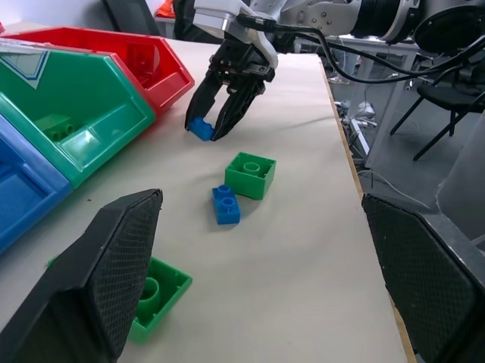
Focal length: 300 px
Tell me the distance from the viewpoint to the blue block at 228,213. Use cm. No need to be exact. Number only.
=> 21
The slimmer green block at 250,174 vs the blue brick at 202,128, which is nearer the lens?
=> slimmer green block
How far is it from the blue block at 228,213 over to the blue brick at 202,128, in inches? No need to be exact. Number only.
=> 5
